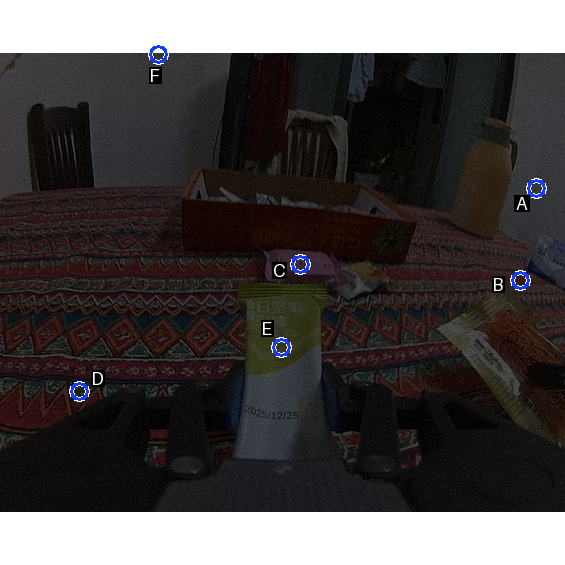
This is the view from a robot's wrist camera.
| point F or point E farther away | point F |
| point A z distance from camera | 2.21 m |
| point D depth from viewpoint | 0.19 m |
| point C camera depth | 0.37 m |
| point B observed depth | 0.50 m |
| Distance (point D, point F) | 1.98 m |
